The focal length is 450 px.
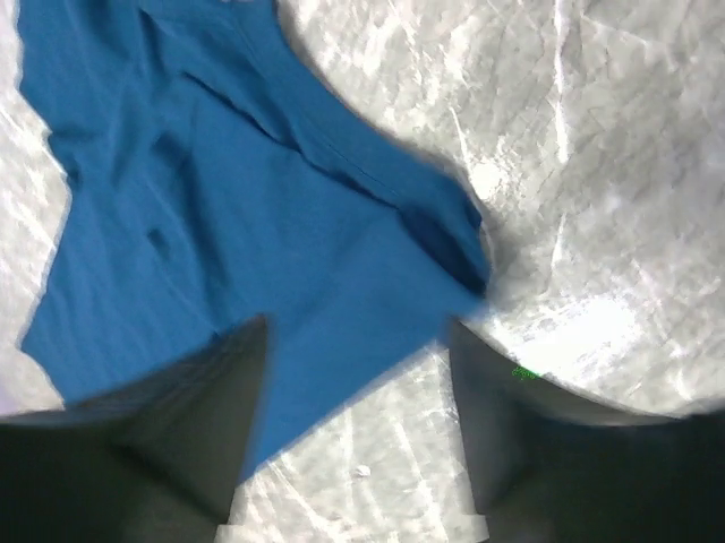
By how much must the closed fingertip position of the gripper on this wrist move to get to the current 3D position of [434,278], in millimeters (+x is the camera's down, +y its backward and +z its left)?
(-14, -78, -37)

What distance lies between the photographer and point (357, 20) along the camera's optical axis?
22.3 centimetres

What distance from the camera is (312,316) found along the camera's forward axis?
293 mm

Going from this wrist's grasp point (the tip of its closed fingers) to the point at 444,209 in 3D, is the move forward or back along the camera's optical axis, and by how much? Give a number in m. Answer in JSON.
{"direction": "forward", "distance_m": 0.071}

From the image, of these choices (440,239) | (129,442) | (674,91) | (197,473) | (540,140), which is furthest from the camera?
(440,239)

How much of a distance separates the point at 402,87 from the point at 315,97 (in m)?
0.054

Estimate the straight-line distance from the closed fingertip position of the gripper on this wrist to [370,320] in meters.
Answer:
0.114

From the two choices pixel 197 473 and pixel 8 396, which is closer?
pixel 197 473

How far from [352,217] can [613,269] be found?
5.28 inches

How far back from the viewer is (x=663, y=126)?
168 mm

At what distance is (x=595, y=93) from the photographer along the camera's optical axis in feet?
0.580

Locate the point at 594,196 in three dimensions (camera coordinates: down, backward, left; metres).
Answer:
(-0.031, -0.187, -0.094)

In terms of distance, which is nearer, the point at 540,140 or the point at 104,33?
the point at 540,140

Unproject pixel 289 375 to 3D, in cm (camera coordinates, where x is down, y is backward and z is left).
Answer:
(7.7, -32.2, 6.0)

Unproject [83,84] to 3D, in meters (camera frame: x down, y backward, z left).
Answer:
(-0.156, -0.370, 0.243)

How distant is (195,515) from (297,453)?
0.914 feet

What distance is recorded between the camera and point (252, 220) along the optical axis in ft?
0.984

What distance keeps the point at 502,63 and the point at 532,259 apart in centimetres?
8.8

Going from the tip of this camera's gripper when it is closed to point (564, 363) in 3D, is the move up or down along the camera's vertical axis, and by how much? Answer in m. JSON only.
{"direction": "down", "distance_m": 0.027}

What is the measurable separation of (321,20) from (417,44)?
0.197 ft

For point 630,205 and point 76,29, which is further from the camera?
point 76,29

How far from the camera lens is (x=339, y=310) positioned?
0.276 metres

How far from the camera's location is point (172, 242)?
1.154 feet

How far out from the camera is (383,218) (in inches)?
9.50

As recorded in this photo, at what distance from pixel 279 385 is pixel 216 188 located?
0.150m

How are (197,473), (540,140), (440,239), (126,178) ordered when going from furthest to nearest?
(126,178) > (440,239) > (540,140) > (197,473)

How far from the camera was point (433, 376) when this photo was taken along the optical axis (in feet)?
0.850
